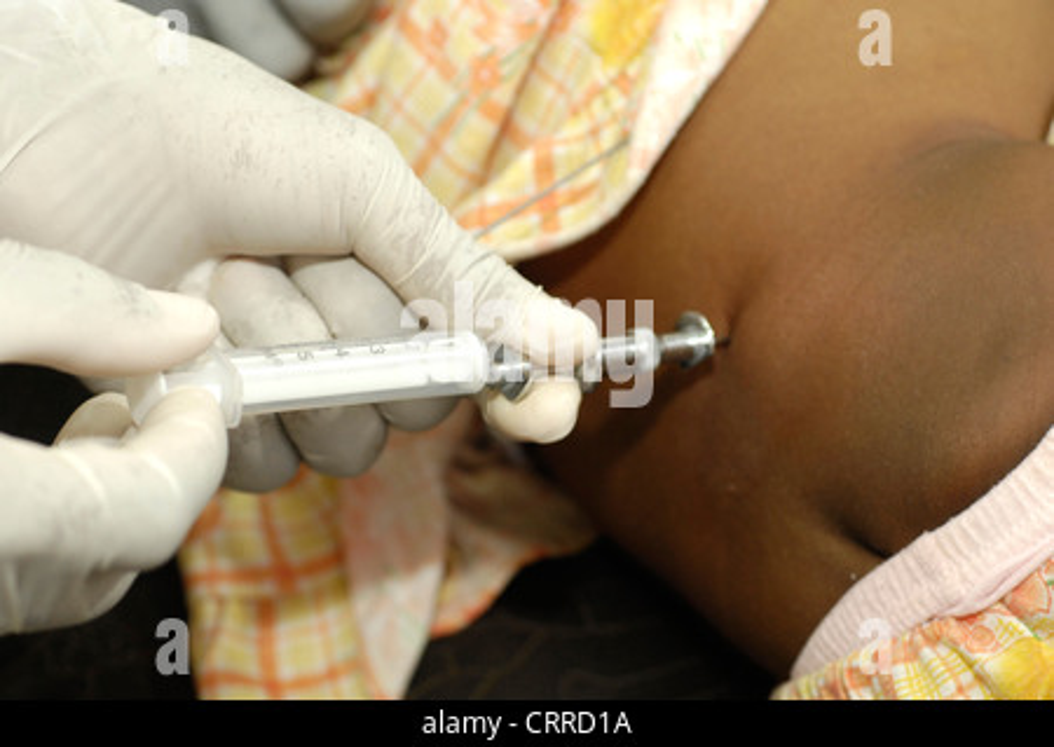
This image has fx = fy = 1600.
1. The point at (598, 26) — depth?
~466 millimeters
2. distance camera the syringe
~382 millimeters
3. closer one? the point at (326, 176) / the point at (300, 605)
The point at (326, 176)
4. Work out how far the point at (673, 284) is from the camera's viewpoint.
~445 millimeters
